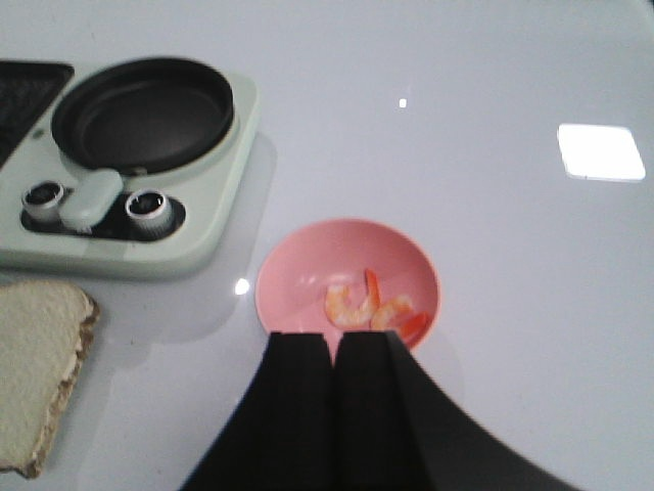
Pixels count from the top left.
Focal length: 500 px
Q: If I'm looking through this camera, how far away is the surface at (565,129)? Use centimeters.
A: ~55.2 cm
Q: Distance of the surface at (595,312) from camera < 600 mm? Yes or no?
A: yes
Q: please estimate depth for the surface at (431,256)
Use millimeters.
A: ~453 mm
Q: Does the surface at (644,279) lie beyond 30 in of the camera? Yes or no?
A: no
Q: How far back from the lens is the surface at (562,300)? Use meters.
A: ~0.422 m
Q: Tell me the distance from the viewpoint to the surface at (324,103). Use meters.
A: ~0.592 m
